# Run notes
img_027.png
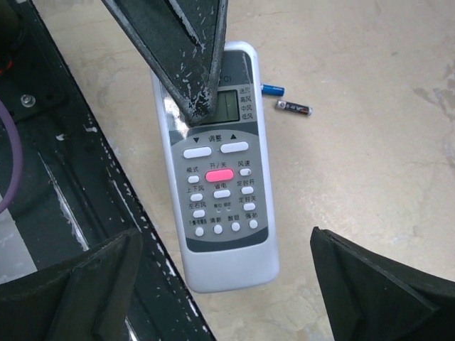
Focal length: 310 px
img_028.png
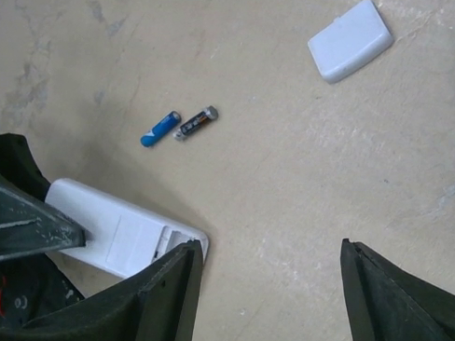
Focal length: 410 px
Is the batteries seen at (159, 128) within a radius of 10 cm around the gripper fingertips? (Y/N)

N

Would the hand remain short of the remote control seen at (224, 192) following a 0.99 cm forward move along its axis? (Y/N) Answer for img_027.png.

Y

